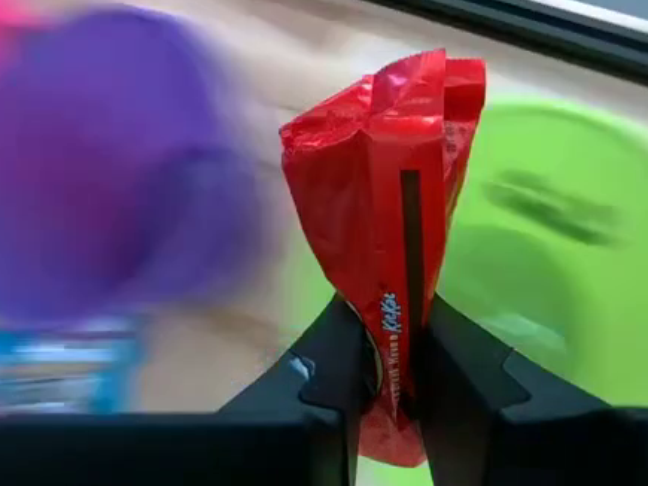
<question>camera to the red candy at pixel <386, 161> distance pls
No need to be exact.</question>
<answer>Looking through the camera, the red candy at pixel <386, 161> is about 3 in away.</answer>
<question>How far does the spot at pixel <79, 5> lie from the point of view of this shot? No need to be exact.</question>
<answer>The distance between the lens and the spot at pixel <79, 5> is 15 in.</answer>
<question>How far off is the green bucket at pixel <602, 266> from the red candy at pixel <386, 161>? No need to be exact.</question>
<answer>The 3D distance between the red candy at pixel <386, 161> and the green bucket at pixel <602, 266> comes to 8 in.</answer>
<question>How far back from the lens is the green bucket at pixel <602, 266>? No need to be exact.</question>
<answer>From the viewpoint of this photo, the green bucket at pixel <602, 266> is 9 in away.</answer>
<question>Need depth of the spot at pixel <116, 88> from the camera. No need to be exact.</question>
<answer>The spot at pixel <116, 88> is at a depth of 10 in.</answer>
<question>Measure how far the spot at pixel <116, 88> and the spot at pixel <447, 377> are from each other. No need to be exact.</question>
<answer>The estimated distance from the spot at pixel <447, 377> to the spot at pixel <116, 88> is 10 in.</answer>
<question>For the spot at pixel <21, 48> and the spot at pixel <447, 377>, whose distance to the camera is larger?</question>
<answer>Of the spot at pixel <21, 48> and the spot at pixel <447, 377>, the one with the larger depth is the spot at pixel <21, 48>.</answer>
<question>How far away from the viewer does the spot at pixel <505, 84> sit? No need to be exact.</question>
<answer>The spot at pixel <505, 84> lies at roughly 11 in from the camera.</answer>
